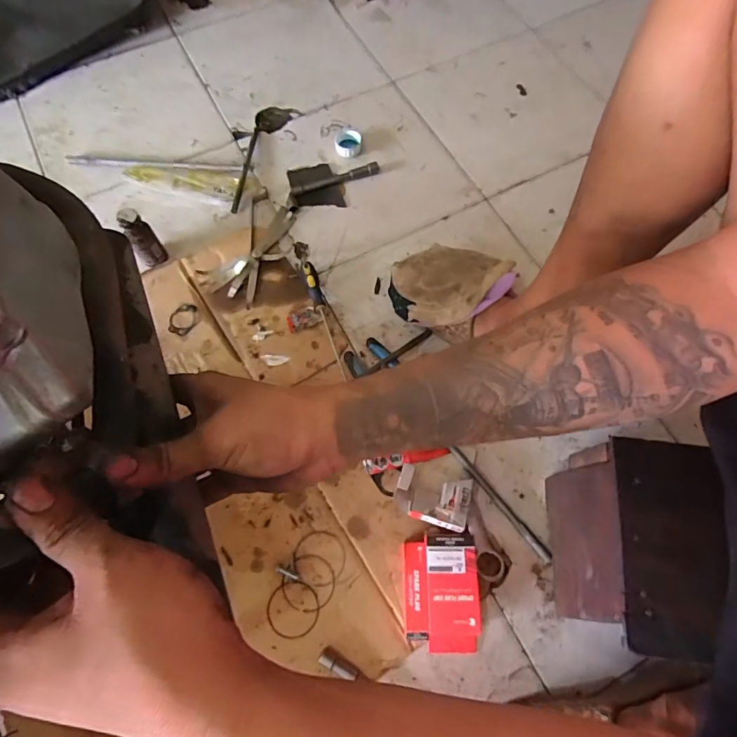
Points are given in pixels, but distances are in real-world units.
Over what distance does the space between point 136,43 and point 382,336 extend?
2.581 feet

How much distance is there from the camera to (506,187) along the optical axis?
0.739 m

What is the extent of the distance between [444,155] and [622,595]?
2.206 ft

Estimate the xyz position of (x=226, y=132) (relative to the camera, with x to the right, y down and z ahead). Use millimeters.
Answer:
(-243, -404, 788)

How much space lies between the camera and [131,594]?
0.175 meters

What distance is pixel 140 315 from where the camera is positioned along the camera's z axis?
0.313 metres

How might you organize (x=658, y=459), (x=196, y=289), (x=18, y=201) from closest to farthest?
1. (x=18, y=201)
2. (x=658, y=459)
3. (x=196, y=289)

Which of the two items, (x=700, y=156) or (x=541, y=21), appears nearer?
(x=700, y=156)

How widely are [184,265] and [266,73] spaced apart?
16.48 inches

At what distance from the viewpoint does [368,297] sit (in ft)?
2.154

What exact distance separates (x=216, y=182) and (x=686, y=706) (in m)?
0.858

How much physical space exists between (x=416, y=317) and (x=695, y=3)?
0.369 m

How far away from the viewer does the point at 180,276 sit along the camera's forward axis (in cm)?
67.1

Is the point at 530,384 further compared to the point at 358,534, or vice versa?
the point at 358,534

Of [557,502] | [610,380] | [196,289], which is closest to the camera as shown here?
[610,380]

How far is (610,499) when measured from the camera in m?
0.411

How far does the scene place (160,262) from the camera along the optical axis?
68.4 centimetres

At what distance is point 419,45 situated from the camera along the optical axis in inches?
34.05

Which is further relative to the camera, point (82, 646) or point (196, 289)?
point (196, 289)

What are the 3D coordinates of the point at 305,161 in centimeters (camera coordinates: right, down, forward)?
(-10.4, -34.2, 76.0)

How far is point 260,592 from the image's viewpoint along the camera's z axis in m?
0.511

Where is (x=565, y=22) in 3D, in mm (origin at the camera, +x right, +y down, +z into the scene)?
(389, -685, 911)

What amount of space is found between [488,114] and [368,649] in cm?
83.5
